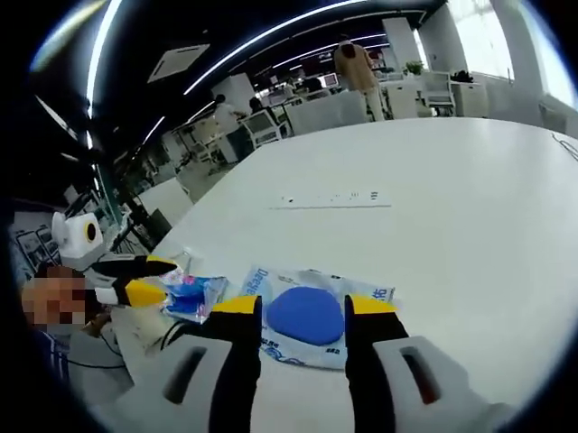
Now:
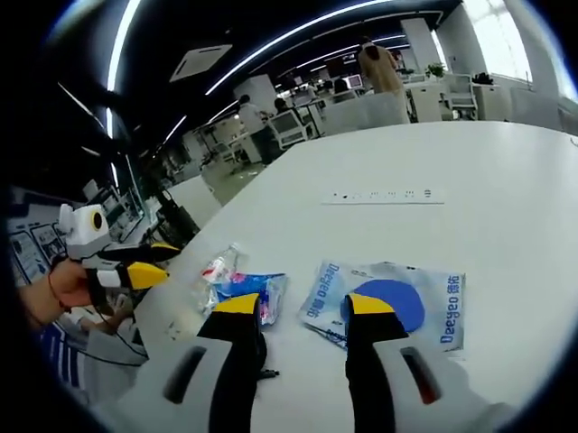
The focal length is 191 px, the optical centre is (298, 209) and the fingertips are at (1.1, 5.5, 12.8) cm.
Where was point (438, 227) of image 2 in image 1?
[378, 233]
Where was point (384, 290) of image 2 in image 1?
[306, 297]
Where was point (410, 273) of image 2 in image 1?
[334, 283]
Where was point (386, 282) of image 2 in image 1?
[310, 290]
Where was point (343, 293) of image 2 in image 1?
[269, 298]
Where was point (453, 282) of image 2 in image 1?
[379, 296]
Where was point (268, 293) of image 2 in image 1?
[205, 295]
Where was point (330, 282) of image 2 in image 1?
[258, 287]
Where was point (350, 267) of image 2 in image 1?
[278, 273]
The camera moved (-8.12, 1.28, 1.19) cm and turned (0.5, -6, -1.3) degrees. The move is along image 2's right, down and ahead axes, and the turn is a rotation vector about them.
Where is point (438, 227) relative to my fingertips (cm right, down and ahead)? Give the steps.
Match in image 1: (378, 233)
Lens distortion: too large to triangulate
Depth ≈ 26.5 cm
Right of the camera ≈ 24.1 cm
Down from the camera ≈ 3.2 cm
From the fingertips = (right, down, depth) - fingertips = (24.1, 3.2, 26.5) - (1.1, 5.5, 12.8) = (23.0, -2.3, 13.7) cm
If I closed now, would that point be between the fingertips? no
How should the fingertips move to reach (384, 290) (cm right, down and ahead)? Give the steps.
Match in image 1: (306, 297)
Lens distortion: too large to triangulate
Depth ≈ 21.8 cm
Right of the camera ≈ 11.2 cm
Down from the camera ≈ 10.6 cm
From the fingertips = (right, down, depth) - fingertips = (11.2, 10.6, 21.8) - (1.1, 5.5, 12.8) = (10.1, 5.1, 9.0) cm
If I closed now, would that point be between the fingertips? no
